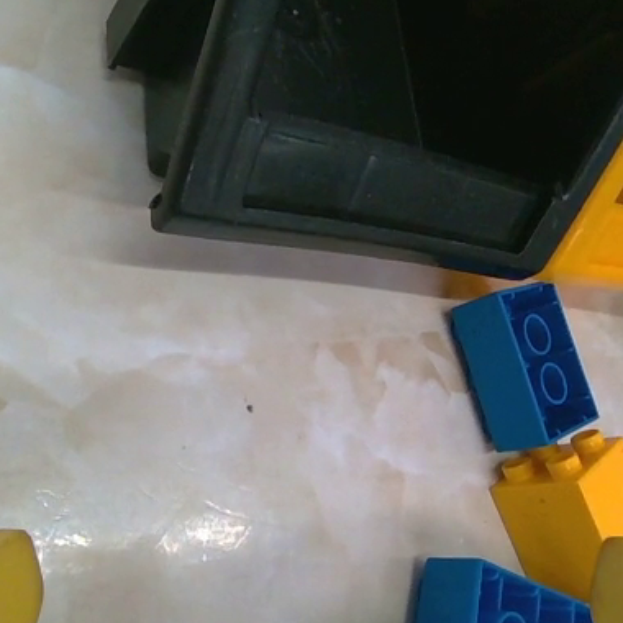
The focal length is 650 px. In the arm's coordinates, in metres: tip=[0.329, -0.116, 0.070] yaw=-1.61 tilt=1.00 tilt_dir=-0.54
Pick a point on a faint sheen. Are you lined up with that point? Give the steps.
Faint sheen: at (190, 532)
Spot straight below the gripper: (156, 570)
Offset right in the picture ~ 0.008 m
Offset up in the picture ~ 0.008 m
Picture right, in the arm's axes = (cos(yaw), sin(yaw)) = (cos(-1.61), sin(-1.61)) = (-0.039, -0.999)
Picture up, in the arm's axes = (-sin(yaw), cos(yaw)) = (0.999, -0.039)
Move = offset right * picture right + offset up * picture up = 0.008 * (-0.039, -0.999) + 0.008 * (0.999, -0.039) = (0.008, -0.008) m
New position = tip + move = (0.329, -0.116) + (0.008, -0.008) = (0.337, -0.124) m
Distance to move = sqrt(0.008**2 + (-0.008)**2) = 0.011 m
Lined up (within 0.02 m)? 0.011 < 0.02, so yes
